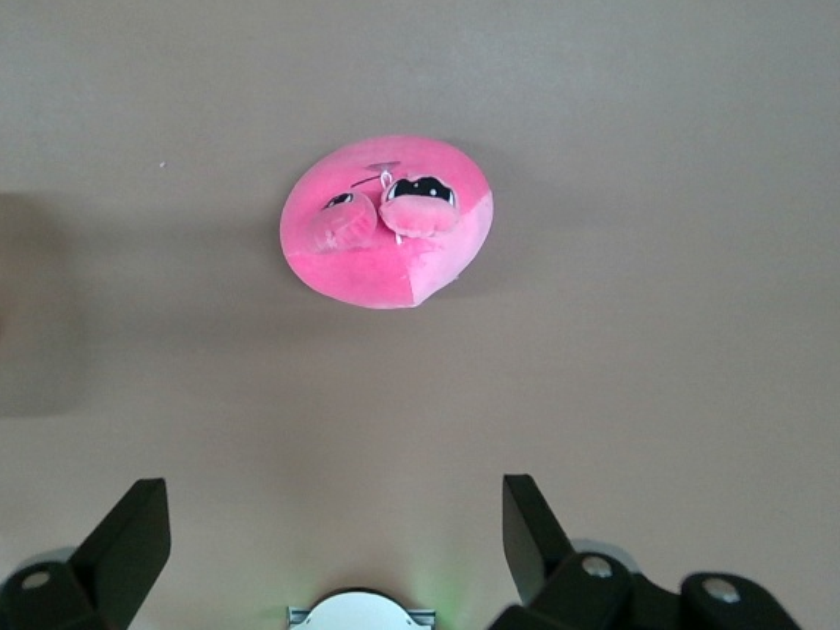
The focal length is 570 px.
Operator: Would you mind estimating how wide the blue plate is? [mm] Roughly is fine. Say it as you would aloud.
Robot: Not visible
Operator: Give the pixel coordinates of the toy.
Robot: [392, 242]
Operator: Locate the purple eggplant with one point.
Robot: Purple eggplant not visible
